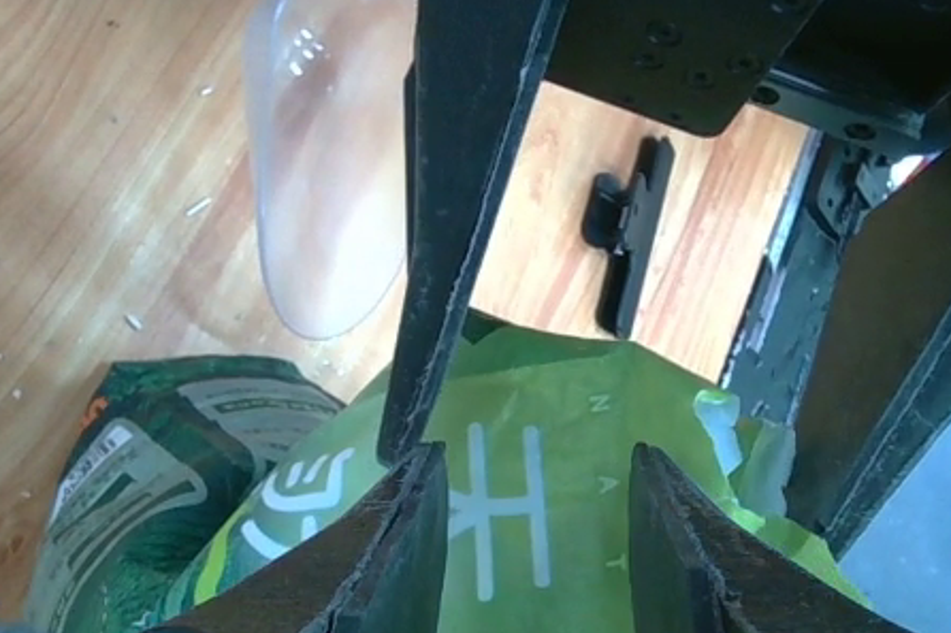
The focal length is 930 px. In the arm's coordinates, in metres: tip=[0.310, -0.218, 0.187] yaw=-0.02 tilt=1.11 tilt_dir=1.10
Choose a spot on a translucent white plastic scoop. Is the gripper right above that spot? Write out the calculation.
Translucent white plastic scoop: pixel (329, 41)
Spot straight below the gripper: (488, 458)
Error right in the picture: about 0.058 m (measured in the arm's xy plane; from this camera angle, the point appears left of the landing spot)
Error up in the picture: about 0.136 m
Picture right, in the arm's axes = (cos(yaw), sin(yaw)) = (cos(-0.02), sin(-0.02)) = (1.000, -0.020)
Picture up, in the arm's axes = (-sin(yaw), cos(yaw)) = (0.020, 1.000)
Move = error right * picture right + error up * picture up = 0.058 * (1.000, -0.020) + 0.136 * (0.020, 1.000) = (0.061, 0.135) m
New position = tip + move = (0.310, -0.218) + (0.061, 0.135) = (0.371, -0.083) m
Length of the move = sqrt(0.061^2 + 0.135^2) = 0.148 m
Lined up (within 0.02 m)? 0.148 >= 0.02, so no
